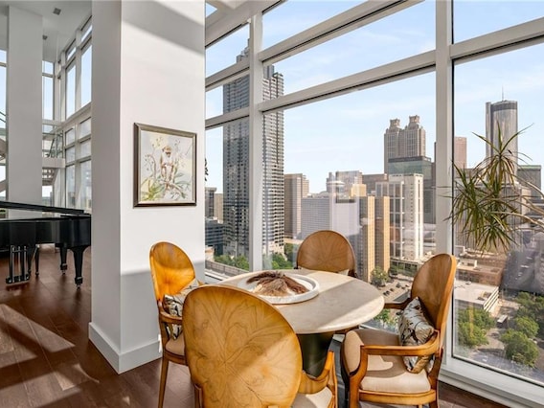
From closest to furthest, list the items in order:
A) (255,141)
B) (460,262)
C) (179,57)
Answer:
(460,262) < (179,57) < (255,141)

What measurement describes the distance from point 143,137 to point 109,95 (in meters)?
0.48

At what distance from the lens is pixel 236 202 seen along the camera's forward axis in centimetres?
447

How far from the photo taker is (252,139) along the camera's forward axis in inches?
157

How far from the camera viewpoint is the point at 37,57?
291 inches

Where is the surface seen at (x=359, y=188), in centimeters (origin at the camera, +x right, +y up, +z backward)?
(83, 15, -313)

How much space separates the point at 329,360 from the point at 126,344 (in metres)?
1.93

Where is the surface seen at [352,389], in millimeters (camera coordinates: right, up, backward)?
(398, -910, -1623)

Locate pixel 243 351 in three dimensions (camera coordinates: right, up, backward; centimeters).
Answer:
(-10, -51, -115)

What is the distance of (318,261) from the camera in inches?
117

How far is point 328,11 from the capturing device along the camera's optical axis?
10.7 ft

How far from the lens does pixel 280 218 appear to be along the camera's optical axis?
3.95 m

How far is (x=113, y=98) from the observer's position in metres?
2.71

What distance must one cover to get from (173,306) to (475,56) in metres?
2.73

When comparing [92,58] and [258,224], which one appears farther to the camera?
[258,224]

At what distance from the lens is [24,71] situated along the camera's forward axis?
719 cm

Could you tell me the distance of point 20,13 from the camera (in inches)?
283

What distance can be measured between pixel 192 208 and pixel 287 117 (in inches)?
60.9

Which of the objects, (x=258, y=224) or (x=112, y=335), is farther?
(x=258, y=224)

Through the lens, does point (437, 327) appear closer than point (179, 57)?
Yes

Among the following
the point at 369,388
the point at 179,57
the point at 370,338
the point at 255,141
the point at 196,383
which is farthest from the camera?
the point at 255,141

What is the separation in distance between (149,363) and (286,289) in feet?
5.30

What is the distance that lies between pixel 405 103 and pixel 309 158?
1.12m
